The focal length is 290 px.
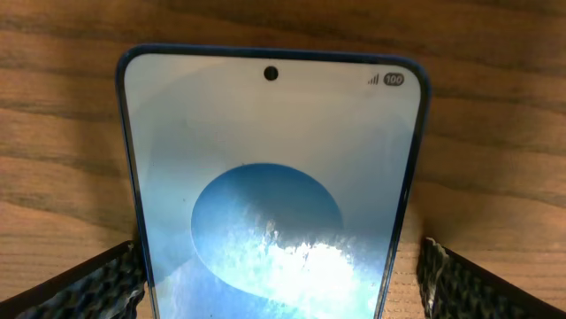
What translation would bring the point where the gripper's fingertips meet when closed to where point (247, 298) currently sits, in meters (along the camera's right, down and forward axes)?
(-0.012, 0.011, -0.002)

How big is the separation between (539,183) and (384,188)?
0.048m

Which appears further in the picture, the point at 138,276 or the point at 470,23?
the point at 138,276

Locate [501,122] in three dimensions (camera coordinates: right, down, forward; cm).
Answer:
(5.9, -1.0, 7.8)

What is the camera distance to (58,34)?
0.072 meters

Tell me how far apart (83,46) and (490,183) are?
4.67 inches

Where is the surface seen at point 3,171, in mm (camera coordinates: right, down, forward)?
(-85, 4, 85)

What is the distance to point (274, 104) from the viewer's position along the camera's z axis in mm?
71

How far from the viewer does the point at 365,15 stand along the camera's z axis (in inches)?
2.72

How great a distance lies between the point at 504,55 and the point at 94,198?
122mm

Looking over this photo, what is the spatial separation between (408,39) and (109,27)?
74mm

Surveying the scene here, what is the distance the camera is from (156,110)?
0.237 feet

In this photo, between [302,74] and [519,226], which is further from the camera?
[519,226]

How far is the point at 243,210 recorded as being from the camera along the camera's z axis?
0.268 ft

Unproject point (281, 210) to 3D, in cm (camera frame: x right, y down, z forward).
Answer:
(-0.1, 1.4, 8.2)

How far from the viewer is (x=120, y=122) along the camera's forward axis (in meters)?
0.078

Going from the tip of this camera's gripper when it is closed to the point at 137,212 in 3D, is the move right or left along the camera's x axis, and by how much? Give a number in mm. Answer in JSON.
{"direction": "left", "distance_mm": 43}

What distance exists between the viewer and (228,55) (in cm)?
6.9

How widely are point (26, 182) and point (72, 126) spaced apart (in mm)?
26

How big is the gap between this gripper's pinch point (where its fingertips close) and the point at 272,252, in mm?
11

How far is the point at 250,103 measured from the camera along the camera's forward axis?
0.071 meters

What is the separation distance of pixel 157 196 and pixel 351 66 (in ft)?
0.205

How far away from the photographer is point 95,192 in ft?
0.287
